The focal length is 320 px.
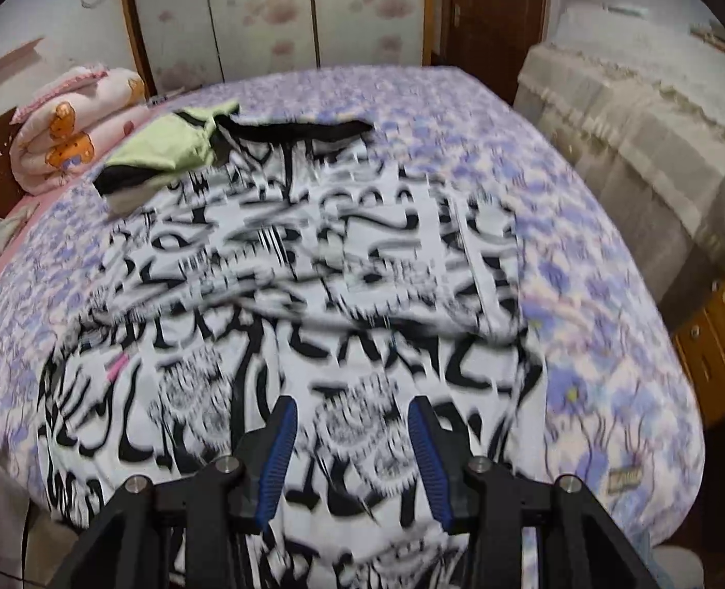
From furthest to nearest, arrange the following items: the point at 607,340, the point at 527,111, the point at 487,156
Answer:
the point at 527,111, the point at 487,156, the point at 607,340

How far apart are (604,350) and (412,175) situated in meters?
0.380

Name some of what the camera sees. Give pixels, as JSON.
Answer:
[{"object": "covered cabinet", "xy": [661, 146]}]

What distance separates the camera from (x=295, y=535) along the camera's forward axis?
185 millimetres

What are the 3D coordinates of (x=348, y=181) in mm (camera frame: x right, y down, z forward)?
(-21, -179, 483)

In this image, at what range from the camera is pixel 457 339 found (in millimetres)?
298

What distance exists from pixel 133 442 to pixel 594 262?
1.992 feet

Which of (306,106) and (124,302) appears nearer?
(124,302)

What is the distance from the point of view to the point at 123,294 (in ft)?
1.104

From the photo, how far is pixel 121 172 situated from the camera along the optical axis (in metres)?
0.445

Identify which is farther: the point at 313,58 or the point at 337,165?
the point at 313,58

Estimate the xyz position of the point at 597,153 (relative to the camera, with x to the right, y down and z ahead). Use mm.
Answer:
(865, -541, 849)

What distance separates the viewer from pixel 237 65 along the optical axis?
167.2 cm

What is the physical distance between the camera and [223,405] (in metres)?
0.233

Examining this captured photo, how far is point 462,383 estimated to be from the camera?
26.9cm

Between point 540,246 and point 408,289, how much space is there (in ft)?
0.702

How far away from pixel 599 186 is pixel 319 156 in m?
1.034

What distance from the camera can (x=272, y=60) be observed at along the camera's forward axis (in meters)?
1.670
